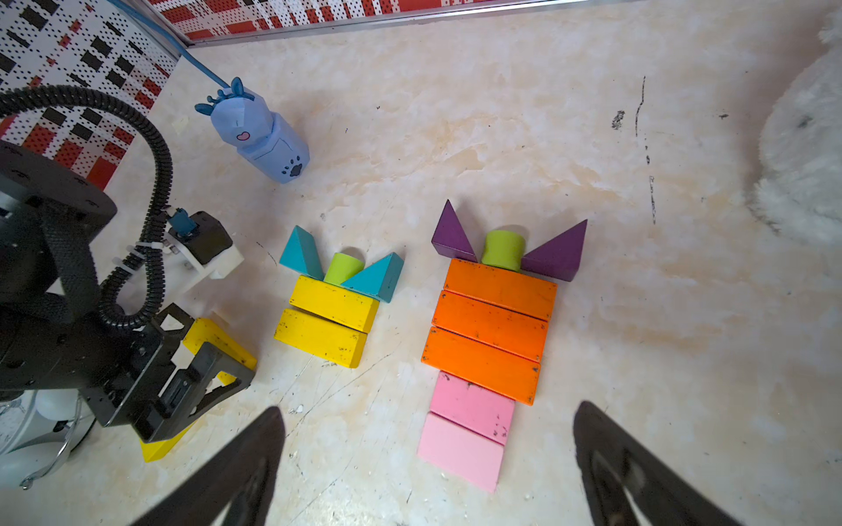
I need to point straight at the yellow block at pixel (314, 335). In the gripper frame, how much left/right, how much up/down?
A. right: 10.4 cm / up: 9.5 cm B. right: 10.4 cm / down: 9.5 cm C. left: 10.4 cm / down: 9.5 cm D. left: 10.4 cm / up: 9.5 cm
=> C
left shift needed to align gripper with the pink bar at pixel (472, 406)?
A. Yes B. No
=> B
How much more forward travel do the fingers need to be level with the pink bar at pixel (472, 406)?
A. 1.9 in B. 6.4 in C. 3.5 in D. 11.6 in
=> C
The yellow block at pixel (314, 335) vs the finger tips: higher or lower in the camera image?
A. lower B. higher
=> B
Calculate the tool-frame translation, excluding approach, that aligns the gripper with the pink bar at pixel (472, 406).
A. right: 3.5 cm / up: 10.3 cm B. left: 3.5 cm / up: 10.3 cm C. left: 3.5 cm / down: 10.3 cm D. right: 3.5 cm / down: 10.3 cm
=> D
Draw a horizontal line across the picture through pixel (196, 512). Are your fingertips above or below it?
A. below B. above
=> B
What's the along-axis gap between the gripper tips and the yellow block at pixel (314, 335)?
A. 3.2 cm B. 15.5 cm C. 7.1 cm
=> B
